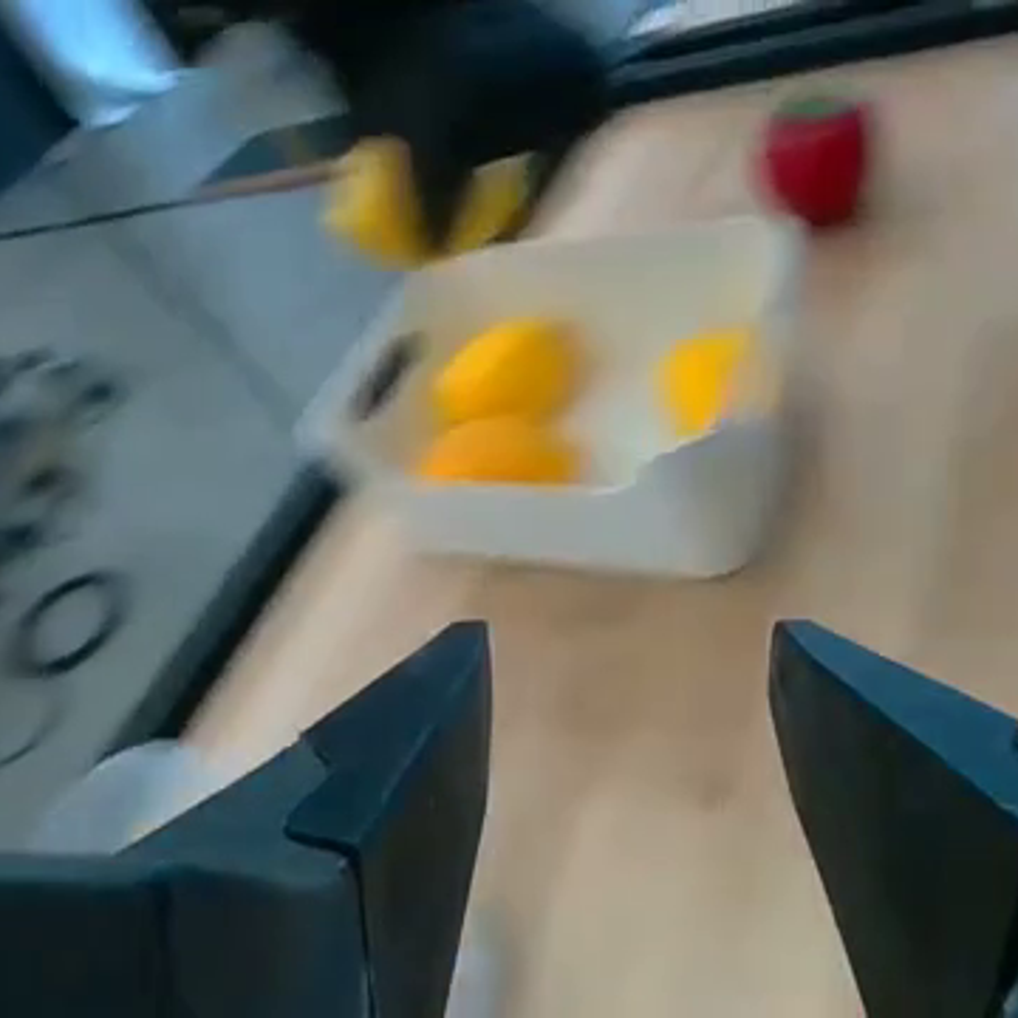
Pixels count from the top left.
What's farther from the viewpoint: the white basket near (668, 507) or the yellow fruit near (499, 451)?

yellow fruit

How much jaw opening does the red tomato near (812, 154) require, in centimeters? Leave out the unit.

5.3

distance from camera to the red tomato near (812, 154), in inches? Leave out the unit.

18.4

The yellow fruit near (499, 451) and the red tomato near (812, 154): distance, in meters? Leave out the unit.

0.234

